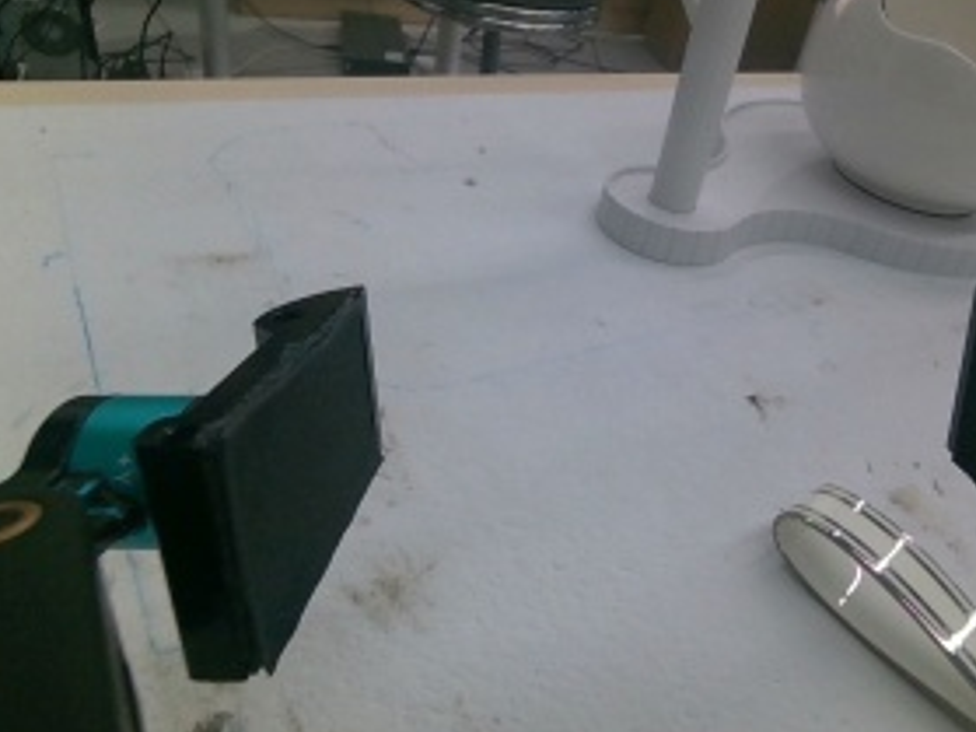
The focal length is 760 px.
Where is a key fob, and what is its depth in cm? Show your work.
Pixel: (907, 614)
Opposite edges: (894, 664), (963, 595)
Size in the image = sqrt((963 - 894)^2 + (664 - 595)^2) = 98 px
Real size: about 2.2 cm
Distance = focal length * real size / size in the image = 760 * 2.2 / 98 = 17.1 cm
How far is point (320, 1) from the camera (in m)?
2.235
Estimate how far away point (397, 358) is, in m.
0.225
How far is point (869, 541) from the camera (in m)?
0.175
